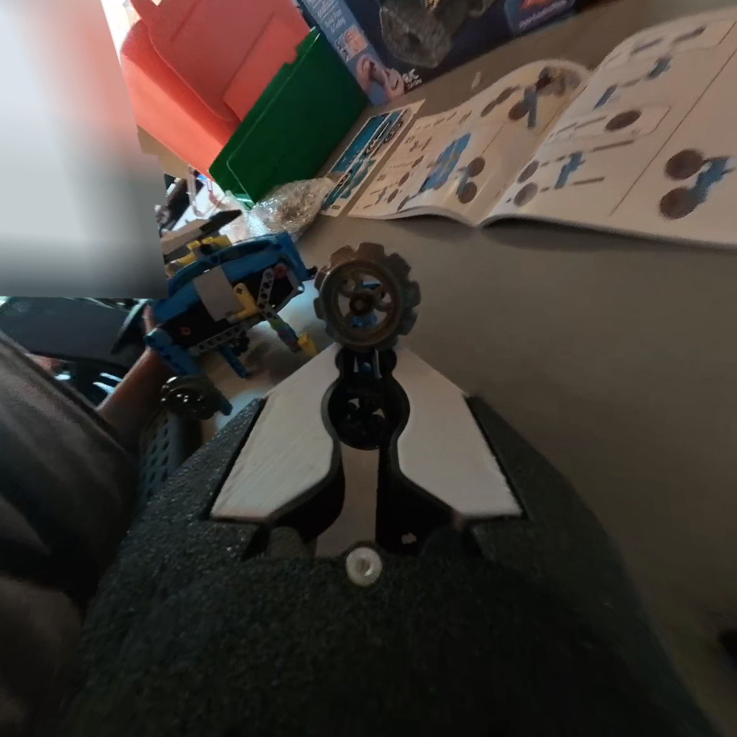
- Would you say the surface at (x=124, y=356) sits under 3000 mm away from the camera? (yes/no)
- yes
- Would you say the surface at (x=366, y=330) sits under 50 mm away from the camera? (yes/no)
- no
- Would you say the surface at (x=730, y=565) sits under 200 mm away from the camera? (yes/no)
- yes
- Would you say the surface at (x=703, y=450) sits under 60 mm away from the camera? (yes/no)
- no
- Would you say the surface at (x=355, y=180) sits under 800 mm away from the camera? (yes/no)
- yes
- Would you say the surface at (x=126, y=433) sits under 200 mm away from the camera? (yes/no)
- no
